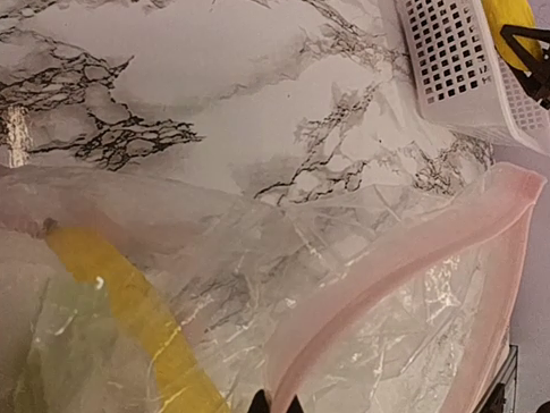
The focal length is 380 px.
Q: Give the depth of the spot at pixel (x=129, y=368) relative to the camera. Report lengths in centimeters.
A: 14.4 centimeters
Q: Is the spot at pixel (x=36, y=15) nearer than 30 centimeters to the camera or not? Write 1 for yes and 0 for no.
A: 1
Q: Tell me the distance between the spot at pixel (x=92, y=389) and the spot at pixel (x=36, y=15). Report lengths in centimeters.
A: 17.4 centimeters
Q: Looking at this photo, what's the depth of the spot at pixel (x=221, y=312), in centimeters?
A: 19.7 centimeters
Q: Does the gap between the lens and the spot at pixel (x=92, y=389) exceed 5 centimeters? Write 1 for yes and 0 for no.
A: 1
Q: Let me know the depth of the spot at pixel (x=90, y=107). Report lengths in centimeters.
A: 16.3 centimeters
